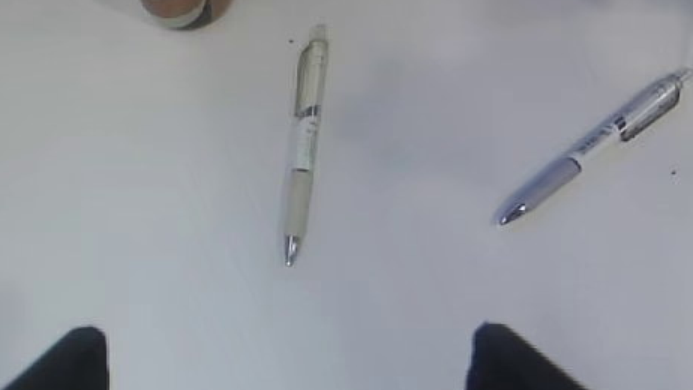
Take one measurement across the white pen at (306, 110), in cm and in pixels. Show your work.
True size ≈ 14.9 cm
Edges: (288, 266), (316, 26)
Apparent size = √((316 - 288)² + (266 - 26)²) = 242 px
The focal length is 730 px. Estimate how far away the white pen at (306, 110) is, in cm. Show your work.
Distance from the camera = focal length × true size / apparent size = 730 × 14.9 / 242 = 44.9 cm
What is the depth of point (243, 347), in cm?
39.7
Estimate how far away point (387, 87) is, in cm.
43.8
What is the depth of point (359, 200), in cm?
41.9
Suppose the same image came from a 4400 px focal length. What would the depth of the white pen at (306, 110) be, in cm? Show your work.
Distance from the camera = focal length × true size / apparent size = 4400 × 14.9 / 242 = 270.9 cm
